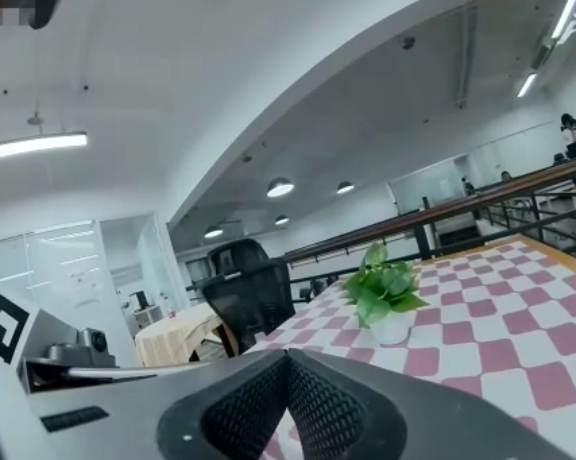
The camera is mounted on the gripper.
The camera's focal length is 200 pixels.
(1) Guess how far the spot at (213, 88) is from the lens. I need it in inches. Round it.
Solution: 78 inches
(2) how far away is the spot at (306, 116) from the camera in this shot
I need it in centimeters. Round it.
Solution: 334 centimeters
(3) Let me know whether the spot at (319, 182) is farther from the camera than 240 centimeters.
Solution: yes
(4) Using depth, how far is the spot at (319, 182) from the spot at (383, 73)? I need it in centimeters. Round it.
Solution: 333 centimeters
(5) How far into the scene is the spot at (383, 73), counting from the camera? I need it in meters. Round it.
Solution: 2.60 meters
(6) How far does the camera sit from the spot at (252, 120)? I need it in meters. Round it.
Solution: 1.61 meters
